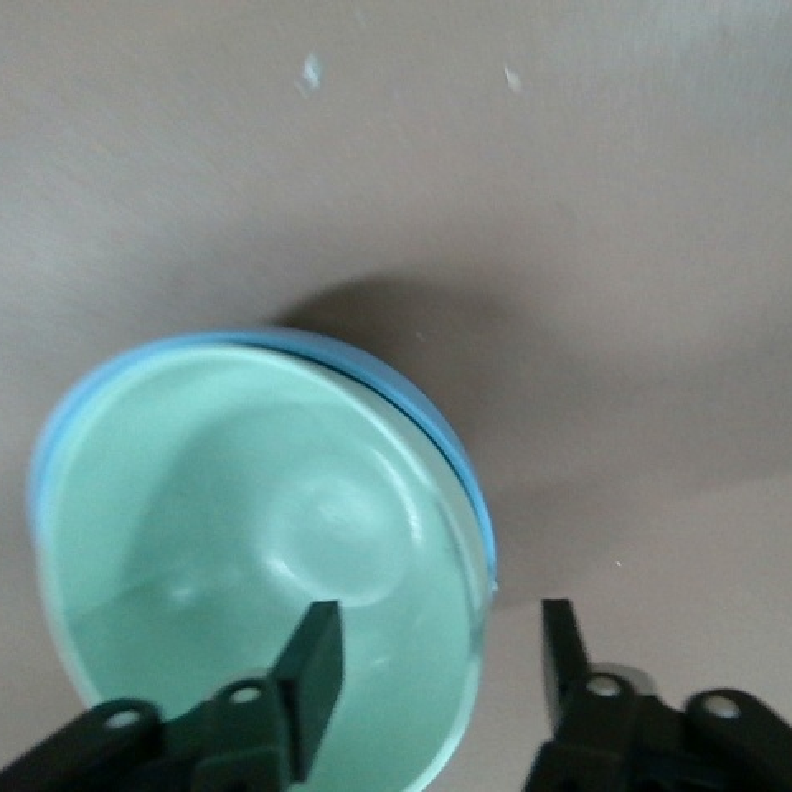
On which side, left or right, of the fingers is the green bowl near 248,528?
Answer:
left
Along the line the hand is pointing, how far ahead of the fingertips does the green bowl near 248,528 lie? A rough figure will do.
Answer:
5 cm
